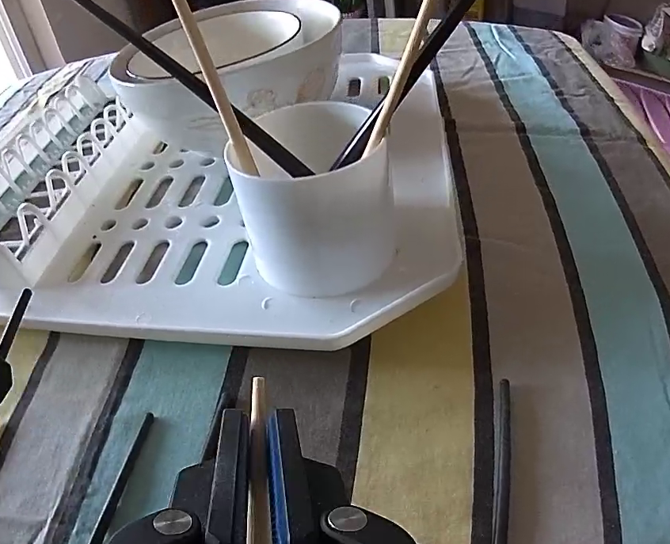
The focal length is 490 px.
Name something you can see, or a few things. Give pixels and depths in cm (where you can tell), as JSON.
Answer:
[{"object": "white utensil cup", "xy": [320, 203], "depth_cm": 17.5}, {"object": "white drying rack", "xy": [130, 318], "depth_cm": 20.7}, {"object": "wooden chopstick", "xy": [256, 532]}]

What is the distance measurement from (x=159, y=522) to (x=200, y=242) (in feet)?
0.63

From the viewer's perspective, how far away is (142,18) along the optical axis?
4.036ft

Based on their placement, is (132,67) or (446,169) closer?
(446,169)

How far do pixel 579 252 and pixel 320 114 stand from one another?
14.8 centimetres

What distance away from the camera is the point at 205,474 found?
0.298 feet

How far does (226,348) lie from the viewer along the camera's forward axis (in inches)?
8.09

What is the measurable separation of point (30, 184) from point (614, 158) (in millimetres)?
422

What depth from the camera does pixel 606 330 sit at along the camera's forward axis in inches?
7.83

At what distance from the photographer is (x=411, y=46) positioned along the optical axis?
168 mm

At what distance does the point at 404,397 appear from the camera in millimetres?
185

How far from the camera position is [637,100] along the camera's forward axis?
3.694 feet

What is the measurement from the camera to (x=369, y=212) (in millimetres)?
188

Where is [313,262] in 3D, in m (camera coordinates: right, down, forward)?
(-0.009, -0.004, 0.194)

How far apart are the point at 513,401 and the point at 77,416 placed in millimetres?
184

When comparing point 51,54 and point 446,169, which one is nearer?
point 446,169

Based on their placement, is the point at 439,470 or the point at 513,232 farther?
the point at 513,232

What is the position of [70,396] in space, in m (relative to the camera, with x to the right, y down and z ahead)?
(-0.118, 0.056, 0.192)
